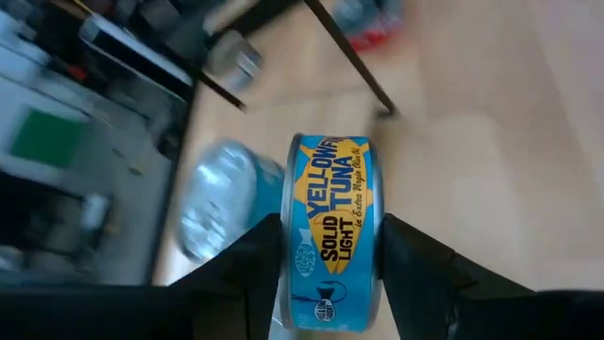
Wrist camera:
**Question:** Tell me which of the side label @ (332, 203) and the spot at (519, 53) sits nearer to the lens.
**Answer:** side label @ (332, 203)

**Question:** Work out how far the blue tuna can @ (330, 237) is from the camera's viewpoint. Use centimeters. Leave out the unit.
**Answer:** 9.2

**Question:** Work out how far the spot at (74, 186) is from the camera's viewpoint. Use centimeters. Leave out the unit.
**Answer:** 357.8

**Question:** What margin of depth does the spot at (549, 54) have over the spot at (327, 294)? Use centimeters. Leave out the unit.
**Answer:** 14.5

